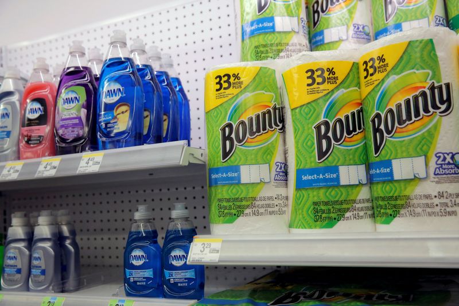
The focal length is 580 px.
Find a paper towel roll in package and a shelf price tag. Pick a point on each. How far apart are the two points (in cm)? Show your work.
Paper towel roll in package: at (325, 144), depth ≈ 94.4 cm
Shelf price tag: at (205, 250), depth ≈ 95.5 cm
Gap in the image plane ≈ 26.2 cm
Depth gap = 95.5 − 94.4 = 1.1 cm
Distance = √(gap in the image plane² + depth gap²) = √(26.2² + 1.1²) = 26.2 cm
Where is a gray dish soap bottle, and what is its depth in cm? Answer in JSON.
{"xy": [46, 256], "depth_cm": 123.0}
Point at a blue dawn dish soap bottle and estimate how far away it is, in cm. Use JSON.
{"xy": [120, 99], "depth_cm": 114.3}
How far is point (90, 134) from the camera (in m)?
1.21
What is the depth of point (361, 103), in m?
0.96
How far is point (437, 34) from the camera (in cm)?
88.8
